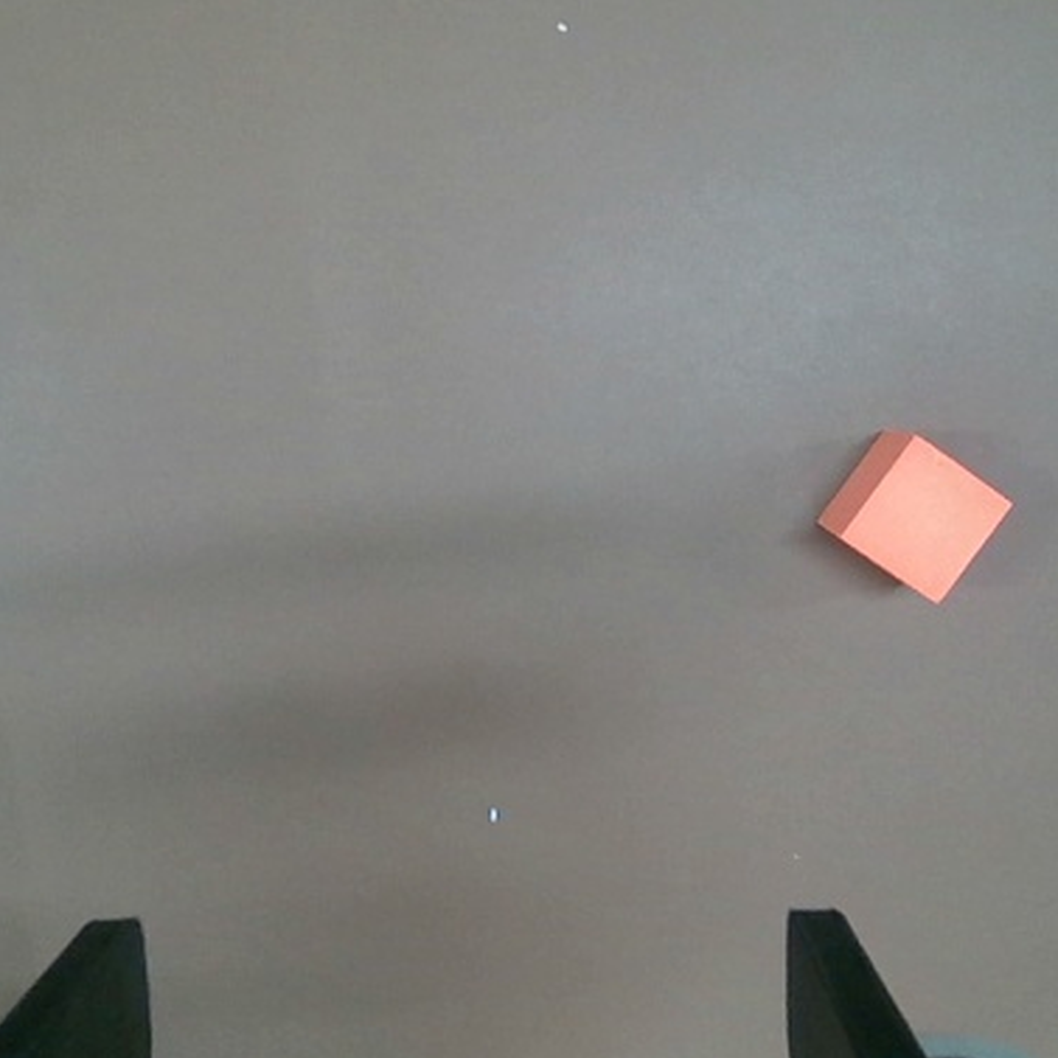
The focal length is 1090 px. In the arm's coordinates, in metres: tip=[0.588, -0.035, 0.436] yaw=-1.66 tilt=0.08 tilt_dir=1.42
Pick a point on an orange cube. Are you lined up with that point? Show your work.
Orange cube: pixel (916, 512)
Going straight down, the gripper lands at: (575, 556)
Error right in the picture ≈ 0.169 m
Error up in the picture ≈ 0.028 m
Picture right, in the arm's axes = (cos(yaw), sin(yaw)) = (cos(-1.66), sin(-1.66)) = (-0.089, -0.996)
Picture up, in the arm's axes = (-sin(yaw), cos(yaw)) = (0.996, -0.089)
Move = error right × picture right + error up × picture up = 0.169 × (-0.089, -0.996) + 0.028 × (0.996, -0.089) = (0.013, -0.171) m
Target = tip + move = (0.588, -0.035) + (0.013, -0.171) = (0.601, -0.206) m
Length of the move = √(0.013² + (-0.171)²) = 0.171 m
Lined up (within 0.02 m)? 0.171 ≥ 0.02, so no
